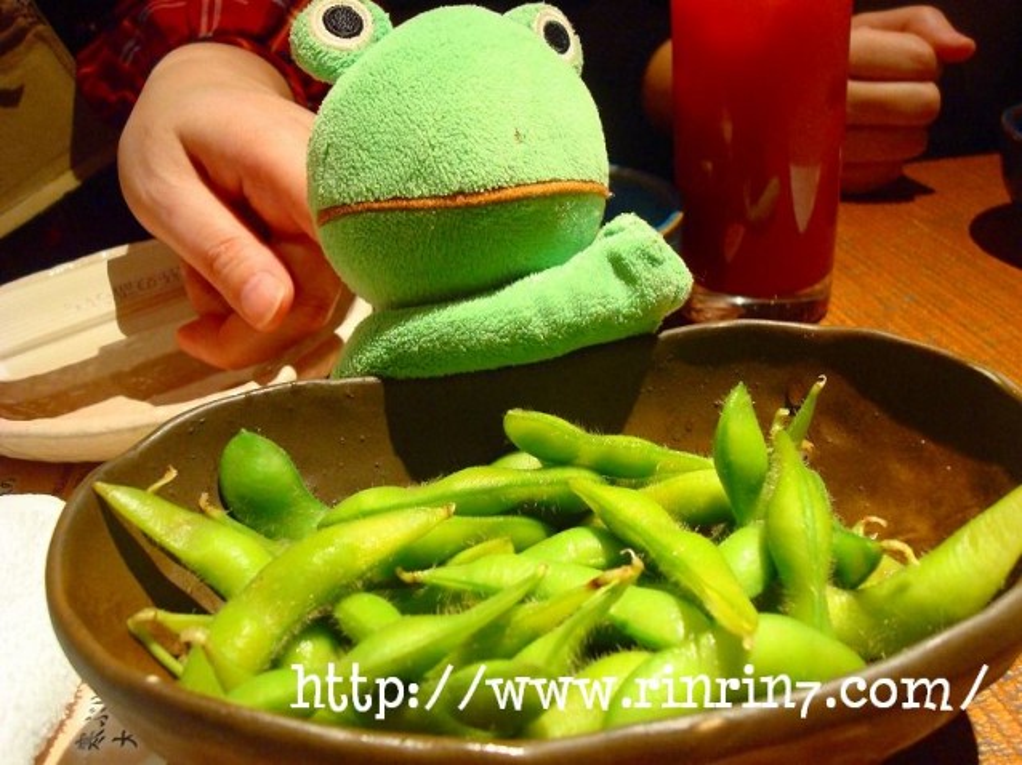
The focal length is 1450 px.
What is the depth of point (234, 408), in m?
0.31
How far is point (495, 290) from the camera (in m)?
0.30
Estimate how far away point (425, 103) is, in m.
0.29
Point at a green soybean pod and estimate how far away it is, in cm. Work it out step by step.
Location: (625, 615)
Edge pixels: (407, 573), (708, 624)
Apparent span = sqrt((708 - 407)**2 + (624 - 573)**2) = 305 px
Actual span ~ 5.3 cm
Distance from the camera = focal length * actual span / apparent span = 1450 * 5.3 / 305 = 25.2 cm
